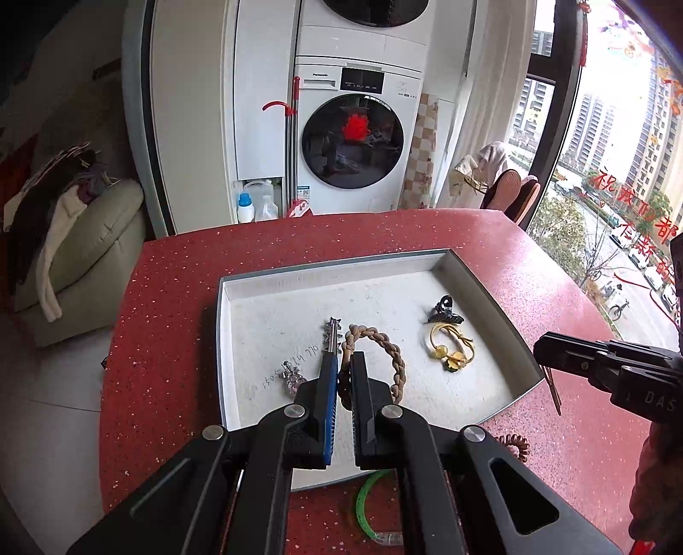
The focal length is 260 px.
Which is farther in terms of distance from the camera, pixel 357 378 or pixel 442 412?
pixel 442 412

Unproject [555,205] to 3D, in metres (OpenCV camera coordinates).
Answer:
(3.691, -1.519, 3.328)

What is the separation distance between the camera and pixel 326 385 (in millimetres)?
94

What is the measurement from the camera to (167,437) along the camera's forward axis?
6.57 inches

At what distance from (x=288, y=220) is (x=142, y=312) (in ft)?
0.864

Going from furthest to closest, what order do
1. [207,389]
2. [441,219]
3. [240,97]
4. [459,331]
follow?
[240,97], [441,219], [459,331], [207,389]

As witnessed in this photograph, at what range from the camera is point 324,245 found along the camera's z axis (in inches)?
14.66

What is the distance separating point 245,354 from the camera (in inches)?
9.21

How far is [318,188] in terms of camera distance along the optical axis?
1.230m

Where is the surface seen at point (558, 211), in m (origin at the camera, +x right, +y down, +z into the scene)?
(3.684, -1.377, 3.272)

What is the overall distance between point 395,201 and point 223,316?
1338 millimetres

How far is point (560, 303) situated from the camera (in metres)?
0.336

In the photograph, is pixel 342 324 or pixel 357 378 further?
pixel 342 324

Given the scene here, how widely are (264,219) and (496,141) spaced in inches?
44.18

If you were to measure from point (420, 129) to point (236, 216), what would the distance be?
1.018m

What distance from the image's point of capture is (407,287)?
1.051 feet

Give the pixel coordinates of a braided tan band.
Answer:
(376,363)

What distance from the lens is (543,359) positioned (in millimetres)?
129
